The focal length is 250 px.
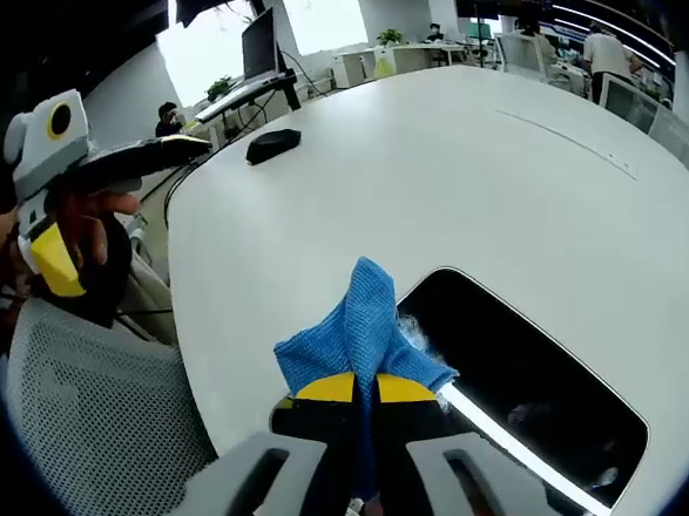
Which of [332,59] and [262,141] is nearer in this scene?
[262,141]

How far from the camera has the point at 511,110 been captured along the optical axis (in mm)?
334

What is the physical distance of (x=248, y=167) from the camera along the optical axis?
37.8cm

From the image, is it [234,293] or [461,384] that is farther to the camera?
[234,293]

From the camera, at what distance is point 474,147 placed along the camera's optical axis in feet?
0.846

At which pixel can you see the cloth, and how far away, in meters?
(365, 327), 0.106 meters

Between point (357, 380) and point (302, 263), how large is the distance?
0.392 ft

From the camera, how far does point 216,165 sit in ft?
1.476

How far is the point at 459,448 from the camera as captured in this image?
0.047 m

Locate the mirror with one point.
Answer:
(527, 378)

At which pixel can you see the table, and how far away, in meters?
[457, 178], 0.223 meters

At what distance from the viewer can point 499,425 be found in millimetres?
86

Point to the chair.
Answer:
(93, 438)

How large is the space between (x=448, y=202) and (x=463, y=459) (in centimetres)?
20.1

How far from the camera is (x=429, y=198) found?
212 mm

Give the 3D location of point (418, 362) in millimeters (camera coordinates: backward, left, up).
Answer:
(-105, -35, -50)

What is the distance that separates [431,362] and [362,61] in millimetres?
4890

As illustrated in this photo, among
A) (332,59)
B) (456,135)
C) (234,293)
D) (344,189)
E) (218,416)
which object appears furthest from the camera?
(332,59)

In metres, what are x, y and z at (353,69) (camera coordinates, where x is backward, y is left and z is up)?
(-3.466, -0.141, 3.381)

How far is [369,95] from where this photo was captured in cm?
52.3
